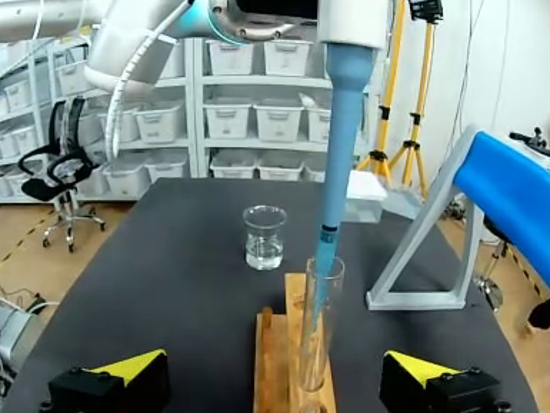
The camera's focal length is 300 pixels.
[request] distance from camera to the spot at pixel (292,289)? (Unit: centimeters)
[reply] 30.8 centimeters
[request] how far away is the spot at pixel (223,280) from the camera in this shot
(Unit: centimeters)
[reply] 43.8 centimeters
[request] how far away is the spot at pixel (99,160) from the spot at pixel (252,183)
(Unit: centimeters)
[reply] 200.6 centimeters
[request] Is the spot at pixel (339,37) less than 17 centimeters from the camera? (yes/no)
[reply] Yes
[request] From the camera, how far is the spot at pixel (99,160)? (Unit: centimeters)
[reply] 216.9 centimeters
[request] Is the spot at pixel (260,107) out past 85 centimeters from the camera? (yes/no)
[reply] Yes
